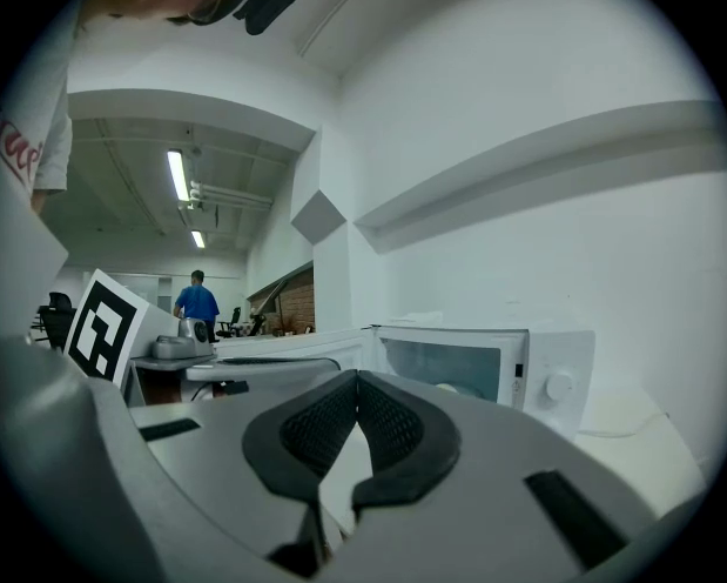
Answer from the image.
**Question:** What's the camera depth reading for the point at [239, 297], in meters?
**Answer:** about 4.99 meters

**Question:** Find the real distance, not the image one, between the point at [439, 324] and the point at [257, 240]. I need it in meters.
**Answer:** about 4.12 meters

**Question:** 8.3 meters: is the point at [257, 240] farther than that from the camera?
**Answer:** no

**Question:** Quick one: depth of the point at [439, 324], in meters?
**Answer:** about 0.34 meters

**Question:** Say the depth of the point at [355, 149]. I need it in meters.
**Answer:** about 0.85 meters

